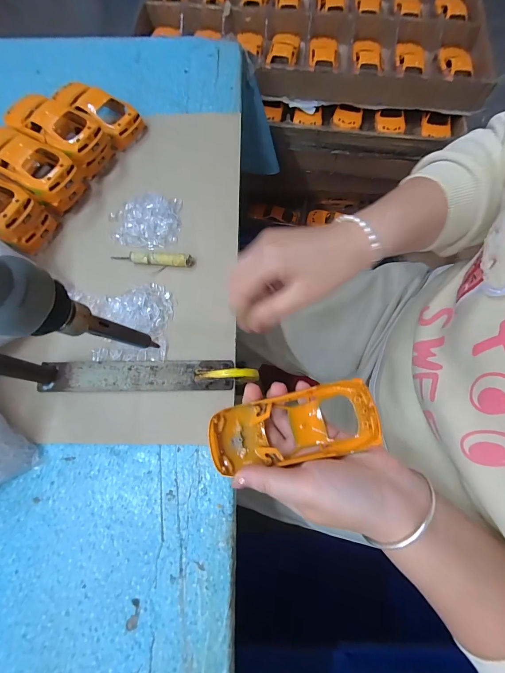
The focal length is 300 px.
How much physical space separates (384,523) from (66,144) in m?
0.465

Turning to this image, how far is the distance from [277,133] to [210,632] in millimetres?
703

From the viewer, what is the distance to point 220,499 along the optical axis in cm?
26.1

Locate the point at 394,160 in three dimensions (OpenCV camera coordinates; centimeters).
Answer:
(27.5, -34.1, 58.5)

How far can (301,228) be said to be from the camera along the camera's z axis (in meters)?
0.269

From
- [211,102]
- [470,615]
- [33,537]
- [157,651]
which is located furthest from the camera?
[211,102]

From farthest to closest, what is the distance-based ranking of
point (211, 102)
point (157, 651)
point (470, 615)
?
point (211, 102)
point (157, 651)
point (470, 615)

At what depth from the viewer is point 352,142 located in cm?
56.6

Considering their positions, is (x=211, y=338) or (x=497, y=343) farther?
(x=211, y=338)

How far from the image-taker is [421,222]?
10.21 inches

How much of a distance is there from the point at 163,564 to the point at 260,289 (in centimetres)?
24.1

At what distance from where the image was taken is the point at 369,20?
57.3cm

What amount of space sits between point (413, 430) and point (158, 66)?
582 mm

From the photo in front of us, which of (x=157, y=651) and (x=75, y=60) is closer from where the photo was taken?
(x=157, y=651)

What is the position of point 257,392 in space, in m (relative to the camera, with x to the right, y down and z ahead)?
(0.004, 0.046, 0.250)

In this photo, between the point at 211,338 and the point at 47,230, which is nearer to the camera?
the point at 211,338

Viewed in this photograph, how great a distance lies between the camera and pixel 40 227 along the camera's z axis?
0.332 m

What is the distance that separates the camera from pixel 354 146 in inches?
22.52

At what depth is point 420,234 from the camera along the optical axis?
0.263 metres

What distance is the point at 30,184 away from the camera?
319 millimetres

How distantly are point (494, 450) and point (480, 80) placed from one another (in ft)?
2.112

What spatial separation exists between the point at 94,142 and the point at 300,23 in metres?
0.524

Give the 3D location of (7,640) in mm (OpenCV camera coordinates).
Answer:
(-193, 239, 236)
